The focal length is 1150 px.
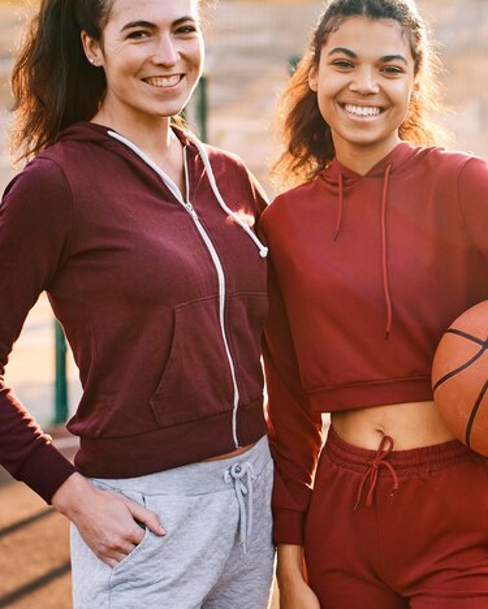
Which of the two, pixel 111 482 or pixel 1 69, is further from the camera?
pixel 1 69

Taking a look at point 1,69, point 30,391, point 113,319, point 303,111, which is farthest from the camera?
point 1,69

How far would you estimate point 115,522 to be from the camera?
223cm

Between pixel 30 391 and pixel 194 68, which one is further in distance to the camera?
pixel 30 391

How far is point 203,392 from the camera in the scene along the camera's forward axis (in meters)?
2.30

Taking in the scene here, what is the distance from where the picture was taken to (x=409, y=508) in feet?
7.83

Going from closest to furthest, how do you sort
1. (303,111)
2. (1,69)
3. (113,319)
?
(113,319), (303,111), (1,69)

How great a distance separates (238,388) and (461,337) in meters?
0.47

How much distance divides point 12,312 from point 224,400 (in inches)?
18.3

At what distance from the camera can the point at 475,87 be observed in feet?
81.7

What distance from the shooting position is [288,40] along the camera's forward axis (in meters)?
26.7

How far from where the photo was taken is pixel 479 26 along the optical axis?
28844 millimetres

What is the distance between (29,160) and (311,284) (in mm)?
673

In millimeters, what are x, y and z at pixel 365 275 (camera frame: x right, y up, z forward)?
(262, 63, 2472)

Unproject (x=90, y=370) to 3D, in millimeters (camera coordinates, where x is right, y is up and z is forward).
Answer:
(-305, -130, 2285)

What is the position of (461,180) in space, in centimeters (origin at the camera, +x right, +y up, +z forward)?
(46, 26, 239)

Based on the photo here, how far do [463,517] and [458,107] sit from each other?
868 inches

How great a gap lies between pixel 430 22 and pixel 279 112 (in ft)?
1.80

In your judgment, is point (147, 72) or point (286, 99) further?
point (286, 99)

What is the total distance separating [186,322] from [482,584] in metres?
0.80

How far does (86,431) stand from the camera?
231 cm

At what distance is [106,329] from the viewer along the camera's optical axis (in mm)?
2244

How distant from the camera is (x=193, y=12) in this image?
8.08 feet
